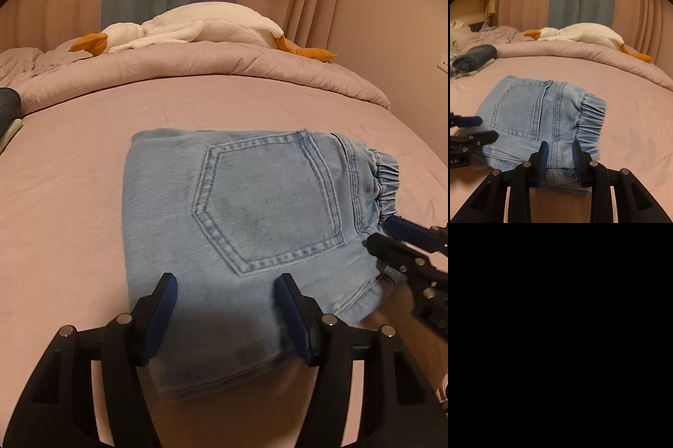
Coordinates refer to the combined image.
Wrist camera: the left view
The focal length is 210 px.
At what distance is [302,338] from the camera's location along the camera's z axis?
2.76 inches

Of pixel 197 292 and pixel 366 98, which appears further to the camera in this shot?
pixel 366 98

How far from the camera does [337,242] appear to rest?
14.4cm

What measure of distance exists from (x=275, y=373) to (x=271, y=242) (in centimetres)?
8.5

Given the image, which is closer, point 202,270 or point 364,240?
point 202,270

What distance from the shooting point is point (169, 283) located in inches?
4.10

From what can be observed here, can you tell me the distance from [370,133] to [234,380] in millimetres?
481

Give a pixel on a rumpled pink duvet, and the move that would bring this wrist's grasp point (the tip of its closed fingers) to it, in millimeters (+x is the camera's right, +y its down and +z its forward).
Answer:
(194,65), offset (-69, -378, 232)

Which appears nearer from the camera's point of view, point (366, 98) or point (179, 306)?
point (179, 306)

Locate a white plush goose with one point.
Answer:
(194, 31)

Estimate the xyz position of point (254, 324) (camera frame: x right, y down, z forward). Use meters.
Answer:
(0.017, 0.056, 0.109)

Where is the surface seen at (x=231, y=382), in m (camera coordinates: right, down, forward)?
(0.003, 0.088, 0.094)

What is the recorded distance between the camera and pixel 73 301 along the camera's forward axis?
0.353 ft

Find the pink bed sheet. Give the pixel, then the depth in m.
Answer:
(56, 224), 0.139 m

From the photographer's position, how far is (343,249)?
5.62 inches

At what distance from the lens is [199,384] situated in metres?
0.089

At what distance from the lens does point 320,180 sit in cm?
14.6

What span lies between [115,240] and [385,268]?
21.1 cm

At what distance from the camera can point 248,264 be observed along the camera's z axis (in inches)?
5.03

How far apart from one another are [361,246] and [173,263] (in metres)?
0.145
